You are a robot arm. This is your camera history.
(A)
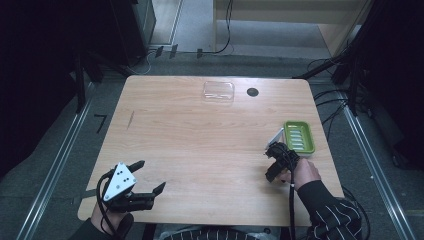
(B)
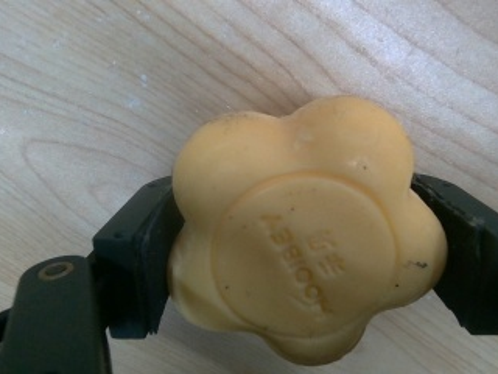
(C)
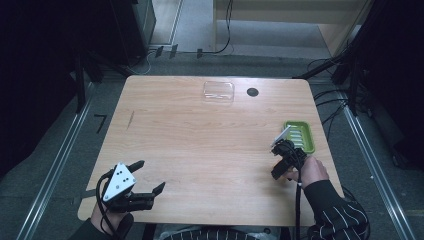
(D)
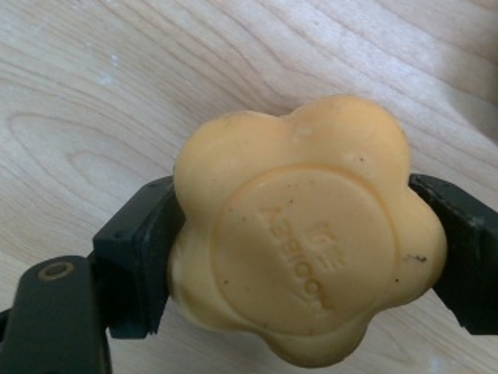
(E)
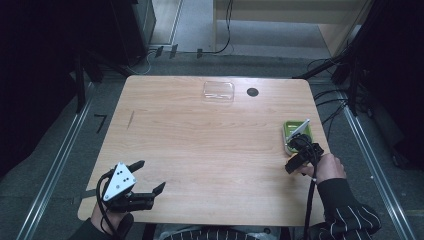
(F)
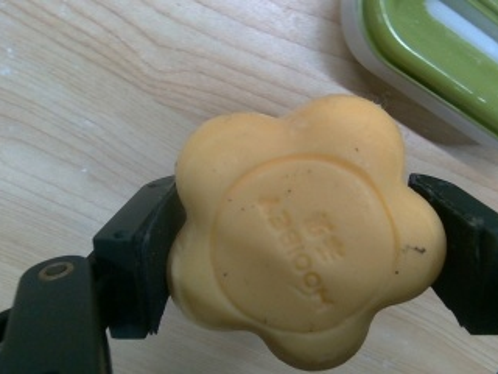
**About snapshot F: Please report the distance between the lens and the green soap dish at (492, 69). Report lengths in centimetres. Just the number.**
11.4

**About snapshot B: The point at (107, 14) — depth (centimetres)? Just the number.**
8.8

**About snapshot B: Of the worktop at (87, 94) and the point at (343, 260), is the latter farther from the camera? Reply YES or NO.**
NO.

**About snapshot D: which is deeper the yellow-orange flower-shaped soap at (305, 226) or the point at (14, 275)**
point at (14, 275)

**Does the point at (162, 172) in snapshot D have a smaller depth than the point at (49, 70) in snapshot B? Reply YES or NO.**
NO.

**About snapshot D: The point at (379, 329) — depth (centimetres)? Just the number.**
13.2

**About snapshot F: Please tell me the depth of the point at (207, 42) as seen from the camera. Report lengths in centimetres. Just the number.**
12.4

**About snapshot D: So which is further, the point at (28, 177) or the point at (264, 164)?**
point at (28, 177)

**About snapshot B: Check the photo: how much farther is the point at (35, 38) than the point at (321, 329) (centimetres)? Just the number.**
2.4

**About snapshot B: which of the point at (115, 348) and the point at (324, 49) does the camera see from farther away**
point at (115, 348)

